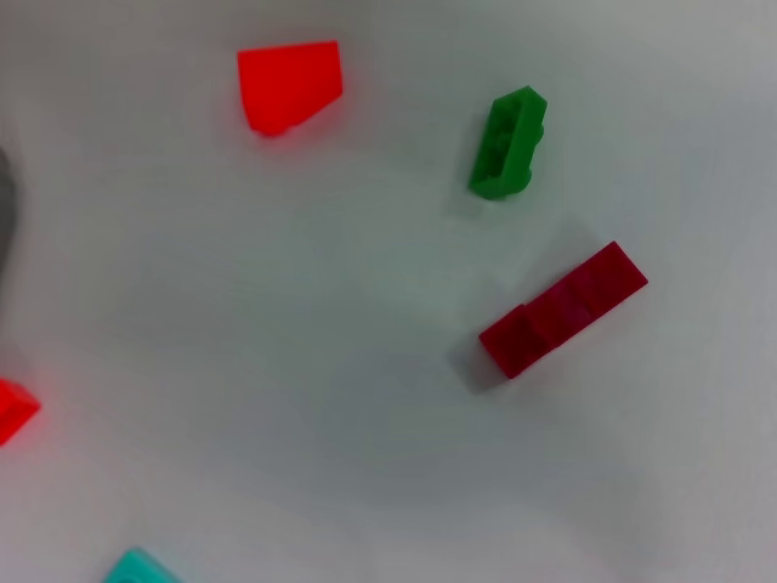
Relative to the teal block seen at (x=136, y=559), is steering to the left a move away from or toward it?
toward
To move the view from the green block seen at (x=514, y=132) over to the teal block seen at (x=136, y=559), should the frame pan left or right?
left
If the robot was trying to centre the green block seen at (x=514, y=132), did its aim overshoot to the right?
no
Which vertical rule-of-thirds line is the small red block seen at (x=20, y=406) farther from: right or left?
right
